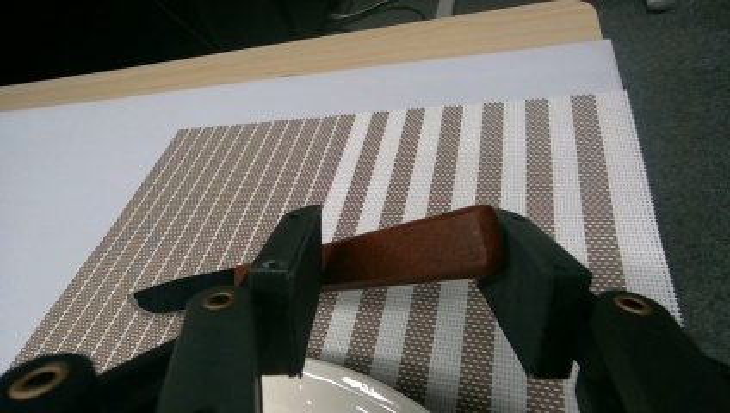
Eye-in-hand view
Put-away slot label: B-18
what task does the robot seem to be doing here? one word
grasping

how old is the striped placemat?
can't tell from the photo

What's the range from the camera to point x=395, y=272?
About 3.6 inches

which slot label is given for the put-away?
slot B-18

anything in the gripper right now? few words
a knife with a wooden handle

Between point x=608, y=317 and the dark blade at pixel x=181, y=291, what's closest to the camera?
Point x=608, y=317

